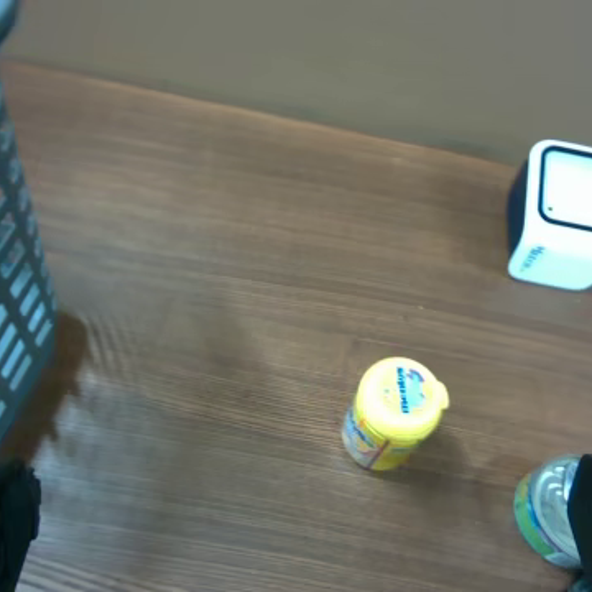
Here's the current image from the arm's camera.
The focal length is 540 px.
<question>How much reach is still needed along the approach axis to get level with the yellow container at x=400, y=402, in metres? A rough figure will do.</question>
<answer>Around 0.21 metres forward.</answer>
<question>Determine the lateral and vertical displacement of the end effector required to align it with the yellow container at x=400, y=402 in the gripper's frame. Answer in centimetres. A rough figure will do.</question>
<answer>Move 6 centimetres right and 14 centimetres down.</answer>
